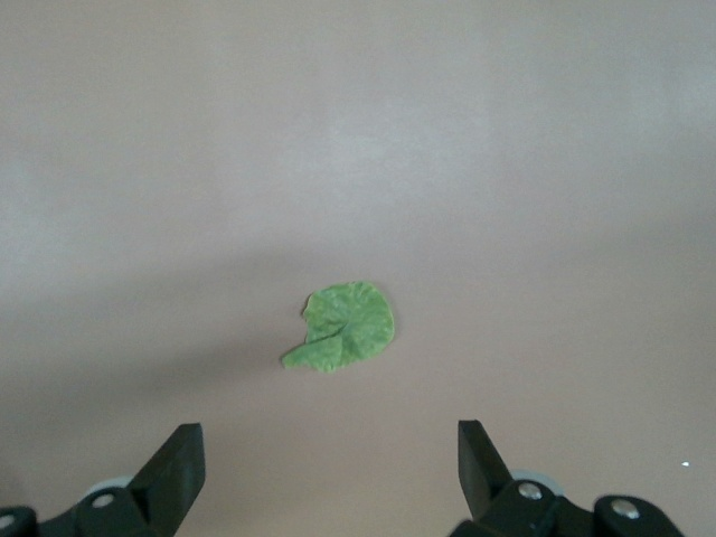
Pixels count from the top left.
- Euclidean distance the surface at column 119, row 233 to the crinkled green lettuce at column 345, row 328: 29.0 centimeters
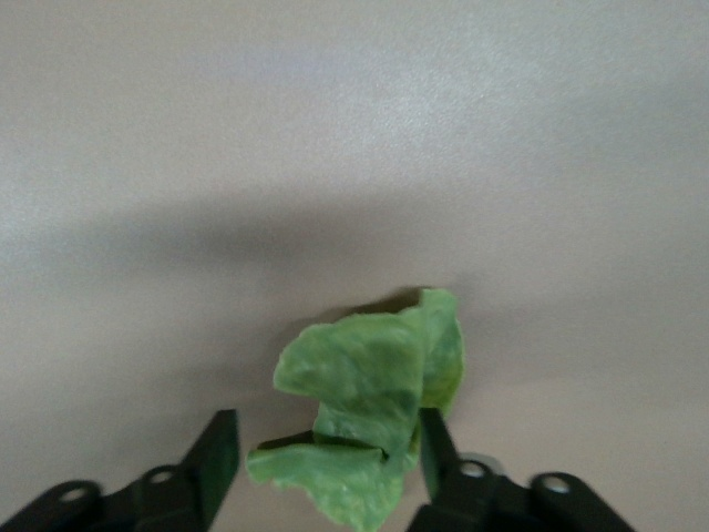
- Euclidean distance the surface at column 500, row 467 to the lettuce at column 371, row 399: 8.4 centimeters
